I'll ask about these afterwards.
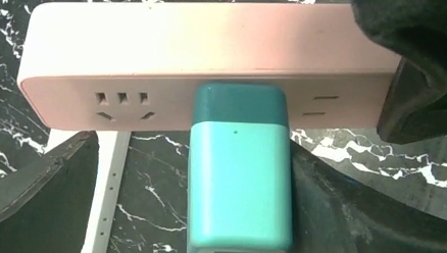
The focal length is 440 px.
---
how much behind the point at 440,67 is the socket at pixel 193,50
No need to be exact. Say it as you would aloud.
four centimetres
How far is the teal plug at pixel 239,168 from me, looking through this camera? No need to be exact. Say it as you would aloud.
eleven centimetres
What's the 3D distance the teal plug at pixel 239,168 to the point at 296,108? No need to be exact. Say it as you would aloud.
four centimetres
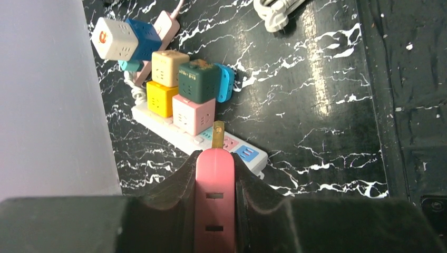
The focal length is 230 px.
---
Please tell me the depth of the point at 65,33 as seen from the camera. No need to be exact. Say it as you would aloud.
sixty-seven centimetres
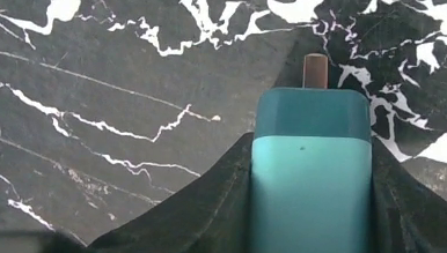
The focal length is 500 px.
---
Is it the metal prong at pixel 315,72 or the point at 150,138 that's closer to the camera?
the metal prong at pixel 315,72
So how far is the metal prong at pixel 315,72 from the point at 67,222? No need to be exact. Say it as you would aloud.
twelve centimetres
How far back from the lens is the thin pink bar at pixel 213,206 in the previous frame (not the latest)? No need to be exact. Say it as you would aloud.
ten centimetres
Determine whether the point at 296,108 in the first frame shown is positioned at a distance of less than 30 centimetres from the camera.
yes
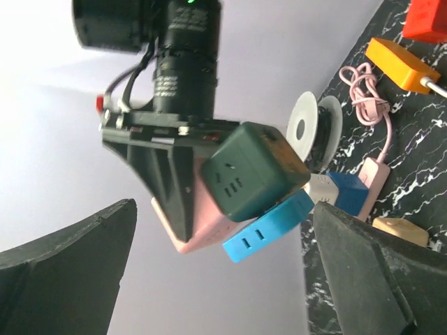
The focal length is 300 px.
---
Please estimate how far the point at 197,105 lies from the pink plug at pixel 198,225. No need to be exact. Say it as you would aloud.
ten centimetres
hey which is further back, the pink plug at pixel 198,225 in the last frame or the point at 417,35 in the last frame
the point at 417,35 in the last frame
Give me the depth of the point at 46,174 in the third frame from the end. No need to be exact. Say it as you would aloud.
fifty-nine centimetres
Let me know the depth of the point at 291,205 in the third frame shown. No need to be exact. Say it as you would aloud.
ten centimetres
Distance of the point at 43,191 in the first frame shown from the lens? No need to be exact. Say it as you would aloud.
ten centimetres
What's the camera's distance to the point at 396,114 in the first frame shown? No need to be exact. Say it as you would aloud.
fourteen centimetres
